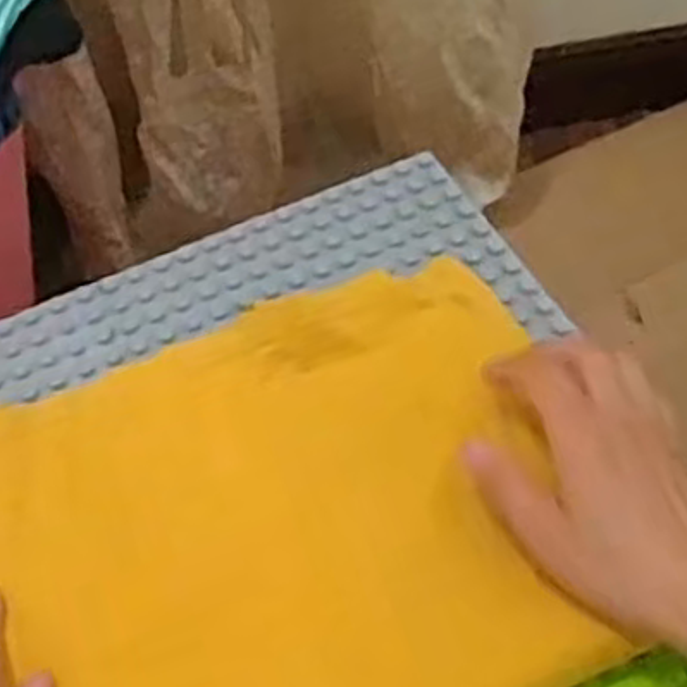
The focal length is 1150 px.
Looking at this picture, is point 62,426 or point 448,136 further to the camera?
point 448,136

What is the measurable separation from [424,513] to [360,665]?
0.076m

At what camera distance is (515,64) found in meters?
0.906

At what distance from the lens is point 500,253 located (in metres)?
0.661

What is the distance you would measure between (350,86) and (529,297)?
1.430 feet

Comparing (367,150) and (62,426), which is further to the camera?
(367,150)

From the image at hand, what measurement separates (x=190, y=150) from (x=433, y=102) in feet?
0.653

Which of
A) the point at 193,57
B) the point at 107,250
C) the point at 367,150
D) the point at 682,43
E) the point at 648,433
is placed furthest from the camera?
the point at 682,43

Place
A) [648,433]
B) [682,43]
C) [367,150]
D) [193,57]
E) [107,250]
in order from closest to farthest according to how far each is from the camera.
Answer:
[648,433] < [193,57] < [107,250] < [367,150] < [682,43]

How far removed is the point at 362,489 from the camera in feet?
1.861

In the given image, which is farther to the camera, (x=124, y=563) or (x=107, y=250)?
(x=107, y=250)

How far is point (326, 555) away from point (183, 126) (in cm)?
43.7

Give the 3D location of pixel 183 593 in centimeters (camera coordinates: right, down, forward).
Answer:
(-7.6, 11.6, 54.8)

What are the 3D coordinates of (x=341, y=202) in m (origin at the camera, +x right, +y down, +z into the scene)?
(-0.002, -0.085, 0.683)

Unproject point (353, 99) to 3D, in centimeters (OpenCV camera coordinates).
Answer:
(0.9, -22.0, 101.9)

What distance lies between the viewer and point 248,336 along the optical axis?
1.998 ft

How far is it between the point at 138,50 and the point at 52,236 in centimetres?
21.1

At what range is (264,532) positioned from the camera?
0.562m

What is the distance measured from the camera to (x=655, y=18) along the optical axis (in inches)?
46.74

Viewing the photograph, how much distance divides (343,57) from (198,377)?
0.479m

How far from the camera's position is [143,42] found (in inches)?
31.88

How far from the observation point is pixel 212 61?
2.748 ft

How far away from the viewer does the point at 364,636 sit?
0.533 meters
